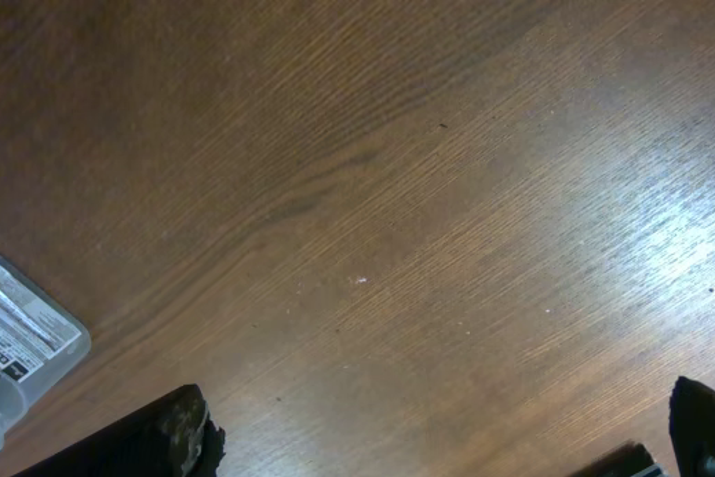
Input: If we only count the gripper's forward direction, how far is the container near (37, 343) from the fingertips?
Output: 15.4 cm
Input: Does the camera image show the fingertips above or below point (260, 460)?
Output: above
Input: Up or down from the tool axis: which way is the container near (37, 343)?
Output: down
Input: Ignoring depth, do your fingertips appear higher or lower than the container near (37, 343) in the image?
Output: lower
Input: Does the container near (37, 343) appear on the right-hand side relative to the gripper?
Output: no
